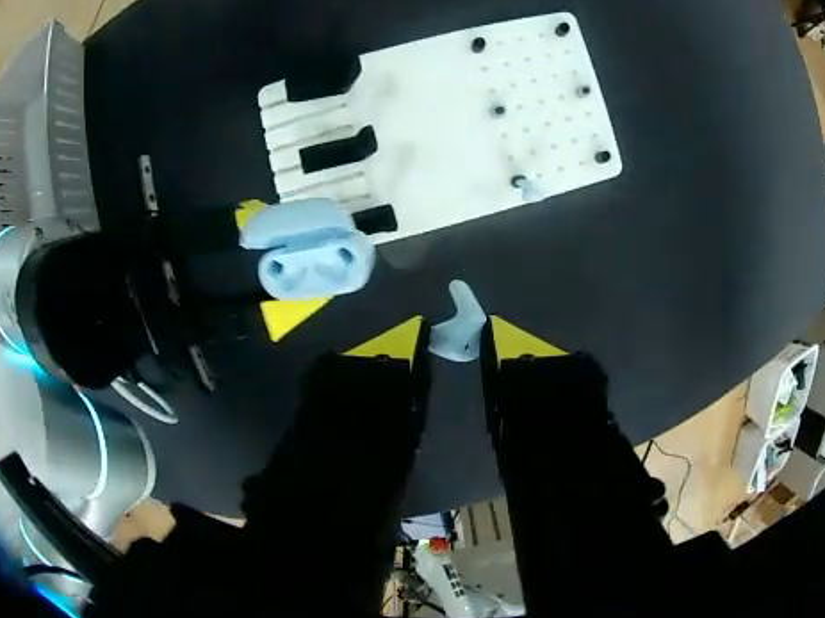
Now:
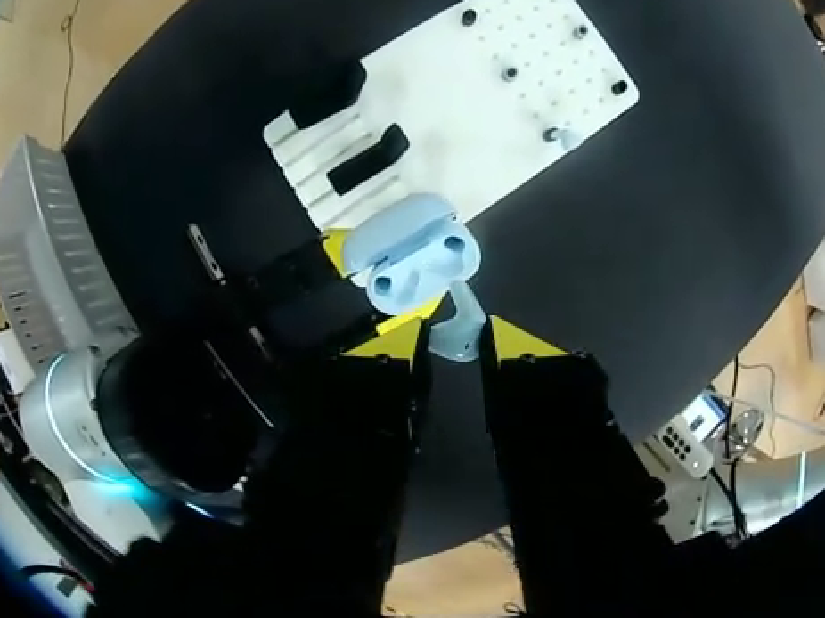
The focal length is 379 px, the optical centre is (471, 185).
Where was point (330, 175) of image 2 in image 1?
[302, 151]
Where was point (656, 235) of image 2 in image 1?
[592, 309]
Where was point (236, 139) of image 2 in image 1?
[232, 89]
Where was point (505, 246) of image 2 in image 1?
[443, 270]
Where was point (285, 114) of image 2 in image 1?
[282, 83]
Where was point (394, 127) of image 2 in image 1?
[369, 128]
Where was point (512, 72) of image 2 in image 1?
[500, 110]
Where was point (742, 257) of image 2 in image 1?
[674, 356]
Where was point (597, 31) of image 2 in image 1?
[601, 95]
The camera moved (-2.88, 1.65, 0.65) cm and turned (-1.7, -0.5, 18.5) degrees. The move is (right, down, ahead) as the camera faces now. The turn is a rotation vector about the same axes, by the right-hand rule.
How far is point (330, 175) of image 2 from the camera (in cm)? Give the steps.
Same point in image 1: (302, 151)
Lens distortion: too large to triangulate
Depth ~ 26.1 cm
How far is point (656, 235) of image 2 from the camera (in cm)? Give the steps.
Same point in image 1: (592, 309)
Lens distortion: too large to triangulate
Depth ~ 32.0 cm
